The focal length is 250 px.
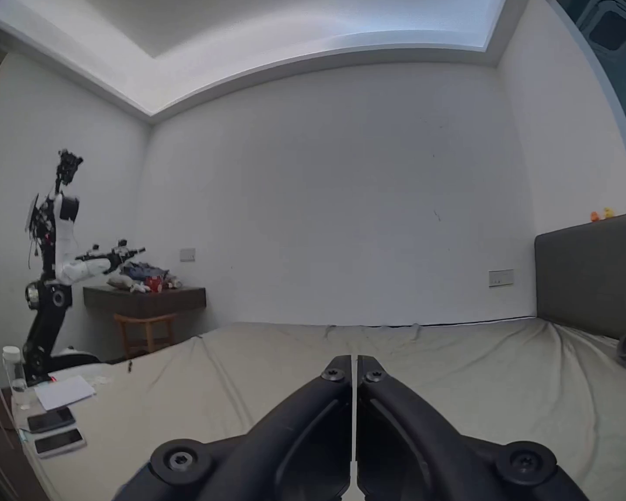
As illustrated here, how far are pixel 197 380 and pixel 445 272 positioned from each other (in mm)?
1326

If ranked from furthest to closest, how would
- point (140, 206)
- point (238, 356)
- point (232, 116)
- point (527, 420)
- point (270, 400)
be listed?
point (140, 206)
point (232, 116)
point (238, 356)
point (270, 400)
point (527, 420)

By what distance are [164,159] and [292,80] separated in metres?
1.367

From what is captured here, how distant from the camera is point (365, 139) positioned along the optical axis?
147.7cm

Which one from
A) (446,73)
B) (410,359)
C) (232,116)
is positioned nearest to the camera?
(410,359)

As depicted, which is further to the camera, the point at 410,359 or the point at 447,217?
the point at 447,217

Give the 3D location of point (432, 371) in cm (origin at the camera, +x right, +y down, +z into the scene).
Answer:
(38.5, 41.2, 70.2)

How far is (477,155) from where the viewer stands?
1.246 metres

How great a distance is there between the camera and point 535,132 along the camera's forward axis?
96.9cm

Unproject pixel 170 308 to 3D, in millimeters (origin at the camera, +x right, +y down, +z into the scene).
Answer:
(-929, 366, 1428)

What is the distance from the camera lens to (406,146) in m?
1.393

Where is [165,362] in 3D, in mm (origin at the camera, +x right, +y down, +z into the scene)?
(-622, 450, 852)

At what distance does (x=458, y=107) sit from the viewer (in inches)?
50.84

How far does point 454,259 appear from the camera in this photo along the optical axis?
4.173ft

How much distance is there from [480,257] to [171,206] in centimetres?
235.4

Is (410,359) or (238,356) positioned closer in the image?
(410,359)

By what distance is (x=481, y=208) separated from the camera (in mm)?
1232

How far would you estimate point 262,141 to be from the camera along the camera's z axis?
5.592 ft

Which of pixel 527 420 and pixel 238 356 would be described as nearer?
pixel 527 420

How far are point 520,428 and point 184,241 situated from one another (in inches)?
85.66

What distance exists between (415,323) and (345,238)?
0.644 meters

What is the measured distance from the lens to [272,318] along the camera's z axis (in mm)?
1587

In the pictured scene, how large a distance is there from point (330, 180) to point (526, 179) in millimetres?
1293
